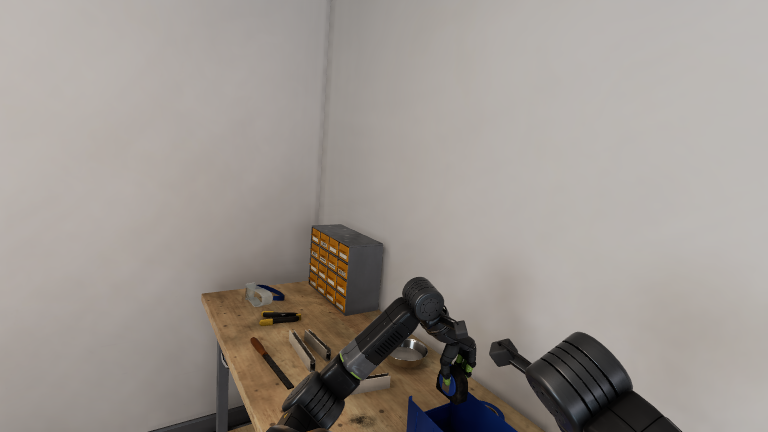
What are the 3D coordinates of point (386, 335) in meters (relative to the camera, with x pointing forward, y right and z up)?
(0.765, 0.005, -0.235)

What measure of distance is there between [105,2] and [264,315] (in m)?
1.402

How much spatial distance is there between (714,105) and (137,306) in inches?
85.54

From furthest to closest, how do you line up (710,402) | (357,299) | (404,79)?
(357,299) > (404,79) > (710,402)

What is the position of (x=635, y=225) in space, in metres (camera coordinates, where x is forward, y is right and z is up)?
(0.830, 0.537, -0.020)

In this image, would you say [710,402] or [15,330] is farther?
[15,330]

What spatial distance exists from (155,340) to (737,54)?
7.519 ft

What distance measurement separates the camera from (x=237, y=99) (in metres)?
1.886

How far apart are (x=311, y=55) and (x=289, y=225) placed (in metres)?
0.912

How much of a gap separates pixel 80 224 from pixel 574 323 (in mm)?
1898

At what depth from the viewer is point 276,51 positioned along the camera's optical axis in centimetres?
194.1

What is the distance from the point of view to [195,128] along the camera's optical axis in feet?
5.945

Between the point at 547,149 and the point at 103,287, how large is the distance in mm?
1890

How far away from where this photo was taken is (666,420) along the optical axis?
0.313m

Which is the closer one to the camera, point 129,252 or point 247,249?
point 129,252

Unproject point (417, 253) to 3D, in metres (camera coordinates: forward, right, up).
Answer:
(1.467, 0.126, -0.142)

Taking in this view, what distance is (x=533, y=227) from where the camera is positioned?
1041 millimetres

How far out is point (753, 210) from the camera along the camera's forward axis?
2.204 feet

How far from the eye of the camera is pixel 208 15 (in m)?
1.755

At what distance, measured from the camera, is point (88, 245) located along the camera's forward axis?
5.498 feet

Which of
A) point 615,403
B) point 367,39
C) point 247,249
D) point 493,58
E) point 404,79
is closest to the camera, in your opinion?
point 615,403

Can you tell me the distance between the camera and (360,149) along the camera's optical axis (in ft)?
5.945
